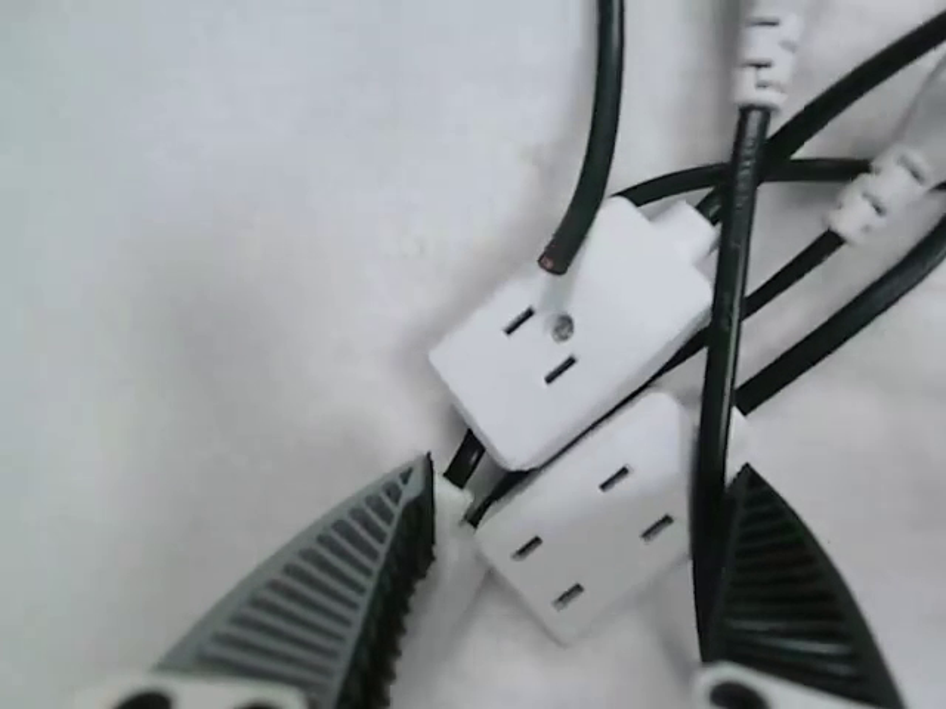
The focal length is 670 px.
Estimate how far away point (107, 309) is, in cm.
16.1
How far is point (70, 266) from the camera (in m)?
0.162
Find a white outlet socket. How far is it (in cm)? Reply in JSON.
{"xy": [591, 532], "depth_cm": 13.3}
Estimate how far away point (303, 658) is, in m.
0.087
